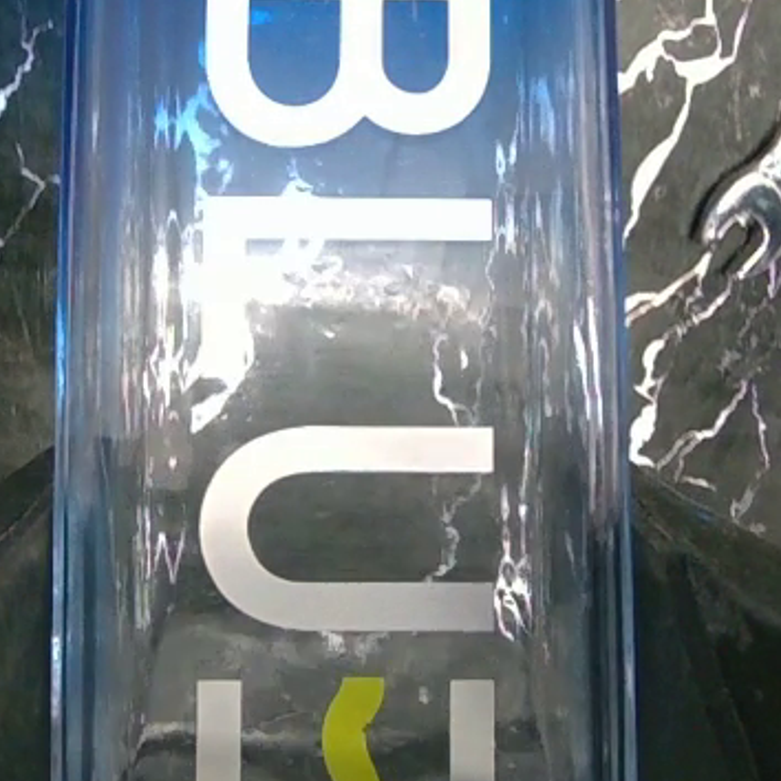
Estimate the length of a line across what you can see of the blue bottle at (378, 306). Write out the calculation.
Actual size ≈ 5.6 cm
Edges: (60, 306), (618, 306)
Apparent size = 618 − 60 = 558 px
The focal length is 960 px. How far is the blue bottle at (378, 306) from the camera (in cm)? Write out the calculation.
Distance from the camera = focal length × actual size / apparent size = 960 × 5.6 / 558 = 9.6 cm
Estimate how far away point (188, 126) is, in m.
0.094
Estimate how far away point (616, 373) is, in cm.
9.8
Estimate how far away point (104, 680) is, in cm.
9.4
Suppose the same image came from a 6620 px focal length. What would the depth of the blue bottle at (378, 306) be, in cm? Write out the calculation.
Distance from the camera = focal length × actual size / apparent size = 6620 × 5.6 / 558 = 66.4 cm
